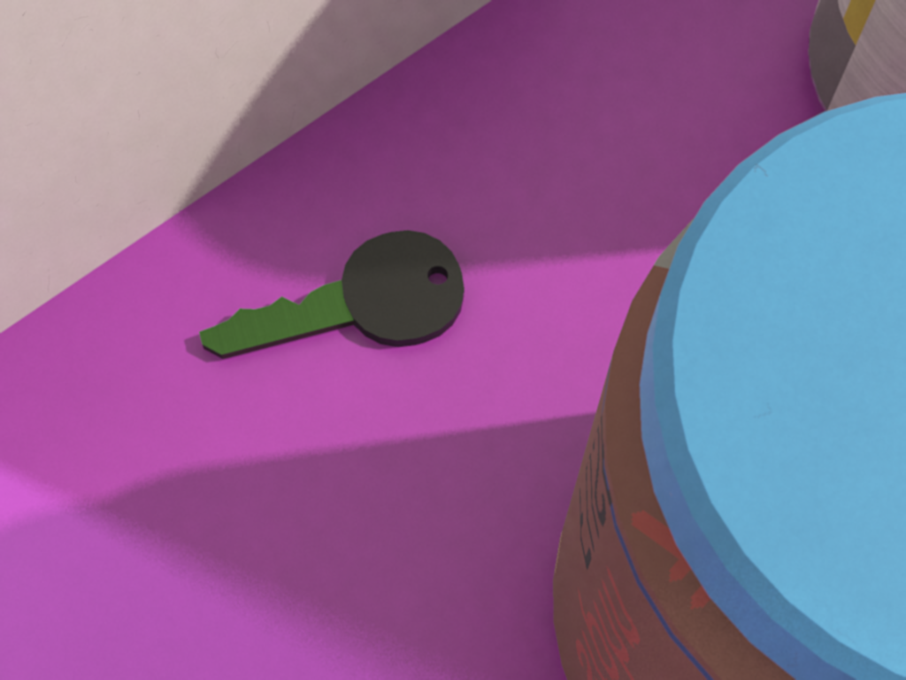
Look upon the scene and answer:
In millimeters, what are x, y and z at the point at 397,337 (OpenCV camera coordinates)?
(-10, 0, 287)

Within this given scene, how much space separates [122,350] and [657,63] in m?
0.12

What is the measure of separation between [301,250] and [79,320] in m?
0.04

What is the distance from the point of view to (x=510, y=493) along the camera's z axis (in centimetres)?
27.8

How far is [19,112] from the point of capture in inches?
9.59

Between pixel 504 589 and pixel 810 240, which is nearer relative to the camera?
pixel 810 240

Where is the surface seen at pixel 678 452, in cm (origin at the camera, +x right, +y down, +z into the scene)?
(2.5, 1.2, 16.9)

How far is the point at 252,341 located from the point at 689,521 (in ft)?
0.44

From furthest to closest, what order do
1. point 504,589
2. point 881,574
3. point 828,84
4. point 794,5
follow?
point 794,5, point 828,84, point 504,589, point 881,574

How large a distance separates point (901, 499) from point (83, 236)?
0.17m

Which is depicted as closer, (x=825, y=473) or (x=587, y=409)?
(x=825, y=473)

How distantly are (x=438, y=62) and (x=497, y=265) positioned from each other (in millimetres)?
48

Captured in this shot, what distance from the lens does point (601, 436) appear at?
0.640 ft

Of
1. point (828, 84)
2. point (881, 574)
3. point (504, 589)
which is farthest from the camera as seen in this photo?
point (828, 84)

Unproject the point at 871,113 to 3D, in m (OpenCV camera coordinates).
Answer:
(0.051, -0.027, 0.186)

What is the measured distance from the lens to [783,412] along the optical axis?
17.0 cm

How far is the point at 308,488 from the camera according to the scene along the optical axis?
27.7 centimetres

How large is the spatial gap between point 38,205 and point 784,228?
0.14 meters

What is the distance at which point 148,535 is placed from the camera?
27.3 cm

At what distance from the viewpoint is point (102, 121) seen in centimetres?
26.0

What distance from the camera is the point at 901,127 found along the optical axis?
185 mm

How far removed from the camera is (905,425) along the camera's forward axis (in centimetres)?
16.9

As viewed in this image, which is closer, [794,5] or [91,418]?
[91,418]
